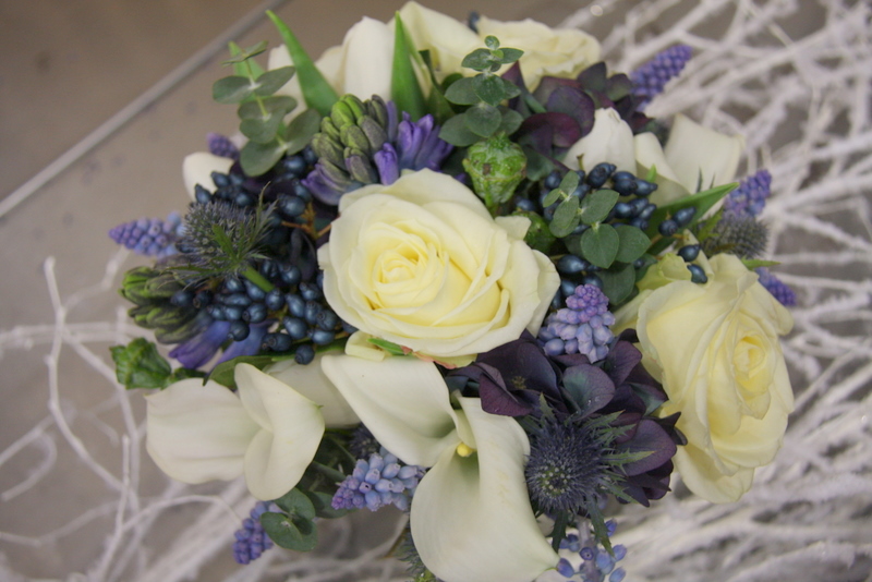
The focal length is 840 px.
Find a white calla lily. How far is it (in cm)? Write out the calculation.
Pixel: (233, 432)
Endpoints: (146, 425), (321, 438)
Span in pixels = √((321 - 146)² + (438 - 425)²) = 175 px
Physical span ≈ 6.4 cm
Depth = focal length · physical span / span in pixels = 840 · 6.4 / 175 = 30.7 cm
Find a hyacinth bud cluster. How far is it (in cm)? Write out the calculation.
Pixel: (370, 147)
Endpoints: (303, 180), (438, 130)
Span in pixels = √((438 - 303)² + (180 - 130)²) = 144 px
Physical span ≈ 5.2 cm
Depth = focal length · physical span / span in pixels = 840 · 5.2 / 144 = 30.3 cm
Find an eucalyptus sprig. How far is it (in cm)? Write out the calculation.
Pixel: (264, 111)
Endpoints: (239, 50), (281, 156)
Span in pixels = √((281 - 239)² + (156 - 50)²) = 114 px
Physical span ≈ 4.3 cm
Depth = focal length · physical span / span in pixels = 840 · 4.3 / 114 = 31.7 cm
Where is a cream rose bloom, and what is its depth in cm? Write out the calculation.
Pixel: (717, 372)
Endpoints: (706, 265), (739, 496)
Span in pixels = √((739 - 706)² + (496 - 265)²) = 233 px
Physical span ≈ 8.0 cm
Depth = focal length · physical span / span in pixels = 840 · 8.0 / 233 = 28.8 cm
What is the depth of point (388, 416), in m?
0.290
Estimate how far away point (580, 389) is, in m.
0.274
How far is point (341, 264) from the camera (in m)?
0.276
